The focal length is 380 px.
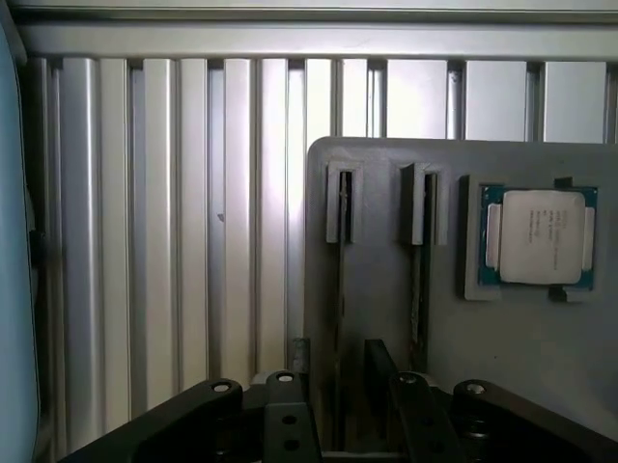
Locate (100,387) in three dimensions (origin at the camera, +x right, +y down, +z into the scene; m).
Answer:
(-0.107, 0.078, 0.195)

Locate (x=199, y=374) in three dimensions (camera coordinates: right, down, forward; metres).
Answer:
(-0.056, 0.071, 0.194)

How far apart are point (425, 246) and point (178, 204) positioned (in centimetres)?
12.2

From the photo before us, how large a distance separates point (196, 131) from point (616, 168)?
207 millimetres

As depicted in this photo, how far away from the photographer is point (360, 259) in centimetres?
18.4

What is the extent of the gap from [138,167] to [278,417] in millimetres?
154

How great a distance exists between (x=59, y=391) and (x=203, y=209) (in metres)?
0.120

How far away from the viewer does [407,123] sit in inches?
7.45

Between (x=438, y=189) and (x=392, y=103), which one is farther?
(x=392, y=103)

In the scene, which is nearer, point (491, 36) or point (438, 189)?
point (438, 189)

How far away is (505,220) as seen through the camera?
17.0 centimetres

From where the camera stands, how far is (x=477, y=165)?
182 millimetres

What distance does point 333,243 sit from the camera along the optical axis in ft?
0.602

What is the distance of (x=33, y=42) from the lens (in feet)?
0.617

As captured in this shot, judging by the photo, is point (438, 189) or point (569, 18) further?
point (569, 18)

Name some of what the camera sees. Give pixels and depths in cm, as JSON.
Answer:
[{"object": "grey holder", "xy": [386, 241], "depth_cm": 18.3}, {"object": "ram", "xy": [339, 298], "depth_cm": 18.3}, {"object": "CPU", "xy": [537, 237], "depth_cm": 17.0}]

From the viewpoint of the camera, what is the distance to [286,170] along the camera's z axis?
192 millimetres

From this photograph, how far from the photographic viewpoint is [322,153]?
18.3cm
